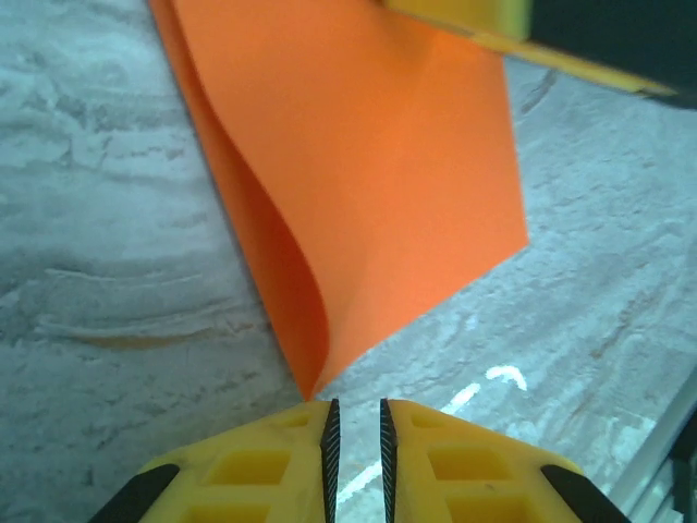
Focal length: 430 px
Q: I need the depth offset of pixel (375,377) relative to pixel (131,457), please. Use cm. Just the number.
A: 3.3
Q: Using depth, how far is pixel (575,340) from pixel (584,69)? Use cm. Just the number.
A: 12.8
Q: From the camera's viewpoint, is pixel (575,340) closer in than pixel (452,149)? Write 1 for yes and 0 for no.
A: 0
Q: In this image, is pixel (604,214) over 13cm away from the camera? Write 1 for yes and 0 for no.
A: 1
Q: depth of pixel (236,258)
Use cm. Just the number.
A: 8.6
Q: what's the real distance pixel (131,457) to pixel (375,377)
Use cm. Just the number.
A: 5.8
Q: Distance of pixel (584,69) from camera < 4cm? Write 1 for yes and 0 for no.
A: 0
